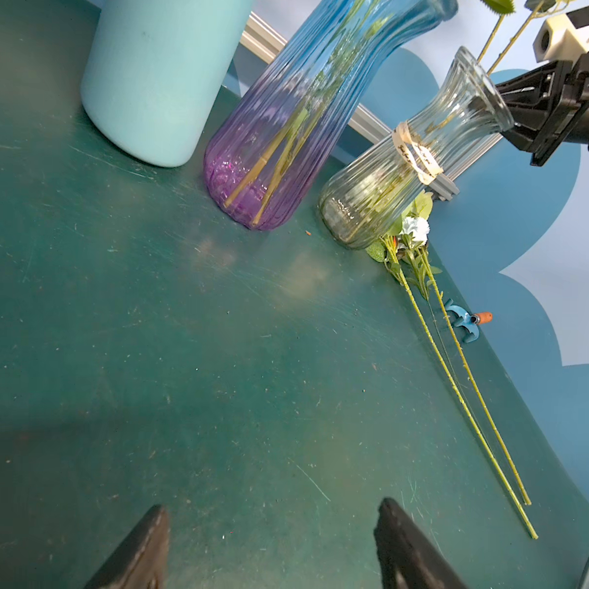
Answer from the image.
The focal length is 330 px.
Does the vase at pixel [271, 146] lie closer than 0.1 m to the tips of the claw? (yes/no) no
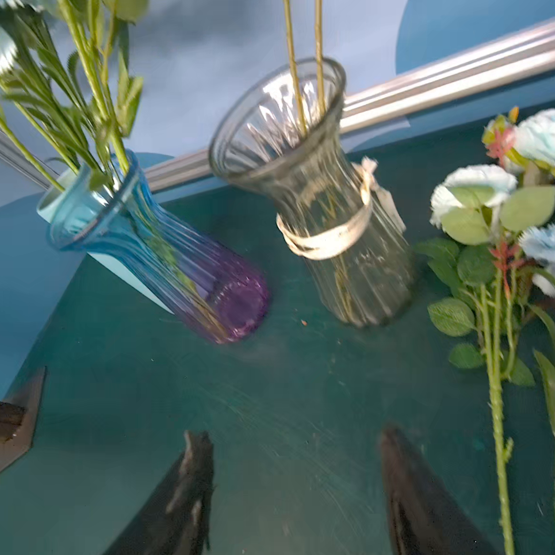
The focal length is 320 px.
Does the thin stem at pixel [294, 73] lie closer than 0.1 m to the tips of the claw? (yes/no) no
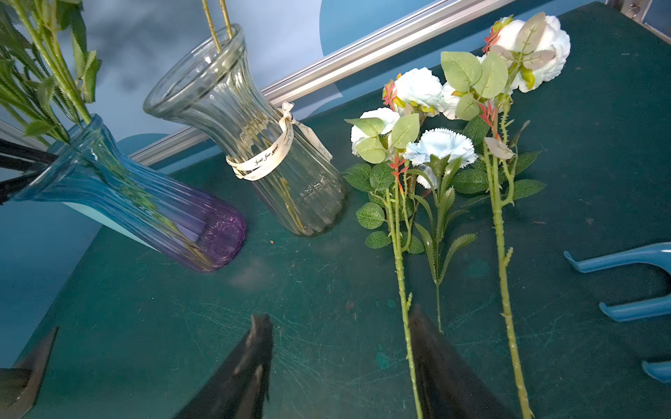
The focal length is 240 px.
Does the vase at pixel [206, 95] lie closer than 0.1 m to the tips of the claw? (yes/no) no
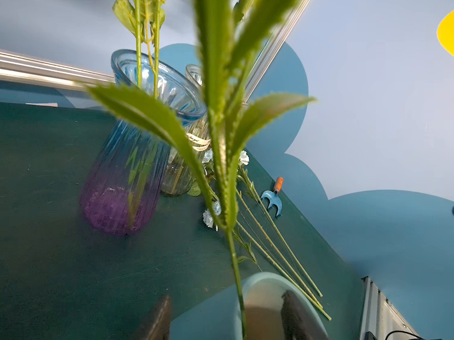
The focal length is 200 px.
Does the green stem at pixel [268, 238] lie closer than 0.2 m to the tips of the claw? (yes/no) no
